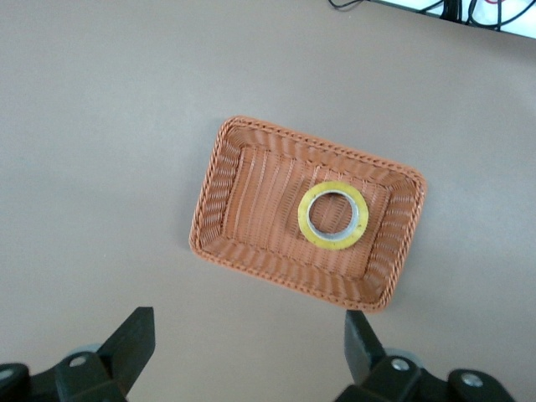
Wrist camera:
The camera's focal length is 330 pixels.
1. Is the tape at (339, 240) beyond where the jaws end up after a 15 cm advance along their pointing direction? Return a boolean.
true
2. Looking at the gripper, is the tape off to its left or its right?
right
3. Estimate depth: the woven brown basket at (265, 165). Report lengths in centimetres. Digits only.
58.2
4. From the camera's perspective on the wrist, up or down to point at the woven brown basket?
up
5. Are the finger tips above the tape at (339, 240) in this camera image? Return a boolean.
false
